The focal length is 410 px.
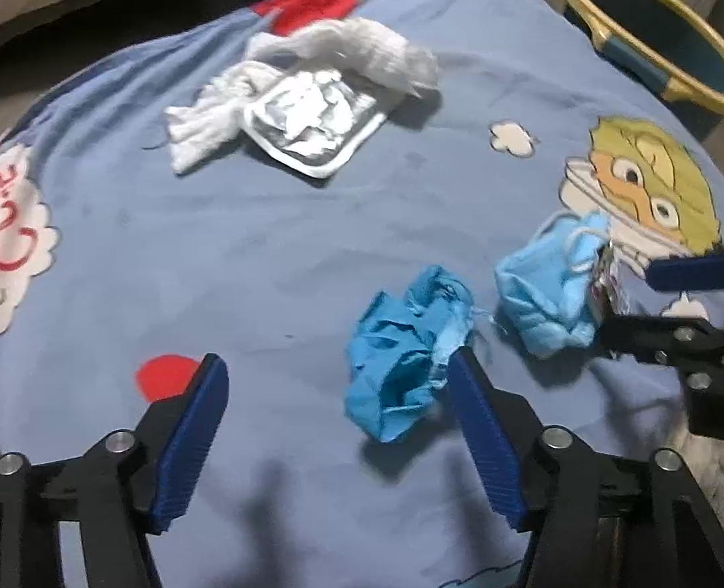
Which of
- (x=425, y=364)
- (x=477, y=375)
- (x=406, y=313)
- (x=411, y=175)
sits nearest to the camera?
(x=477, y=375)

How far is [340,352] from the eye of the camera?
0.180 m

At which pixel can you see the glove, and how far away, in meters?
[406, 349], 0.148 meters

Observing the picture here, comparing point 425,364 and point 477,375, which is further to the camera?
point 425,364

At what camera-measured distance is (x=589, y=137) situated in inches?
9.24

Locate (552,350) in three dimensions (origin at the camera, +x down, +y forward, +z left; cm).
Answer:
(2.5, 16.0, -8.1)

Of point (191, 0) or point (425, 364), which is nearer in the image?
point (425, 364)

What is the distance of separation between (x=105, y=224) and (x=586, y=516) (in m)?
0.243

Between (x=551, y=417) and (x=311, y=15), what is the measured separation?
0.315 metres

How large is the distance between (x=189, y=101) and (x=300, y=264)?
0.143 m

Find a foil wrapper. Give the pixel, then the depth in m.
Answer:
(309,125), 0.215 m

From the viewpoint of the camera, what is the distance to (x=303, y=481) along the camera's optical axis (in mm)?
157

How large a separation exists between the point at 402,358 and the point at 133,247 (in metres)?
0.150

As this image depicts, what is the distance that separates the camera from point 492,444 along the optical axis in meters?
0.087

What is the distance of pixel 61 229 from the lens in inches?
7.55

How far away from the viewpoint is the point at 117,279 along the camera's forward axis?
0.607ft

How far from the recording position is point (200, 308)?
184 mm

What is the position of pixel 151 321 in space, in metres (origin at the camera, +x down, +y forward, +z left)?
(0.015, 0.179, 0.100)

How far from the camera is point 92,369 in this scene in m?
0.166
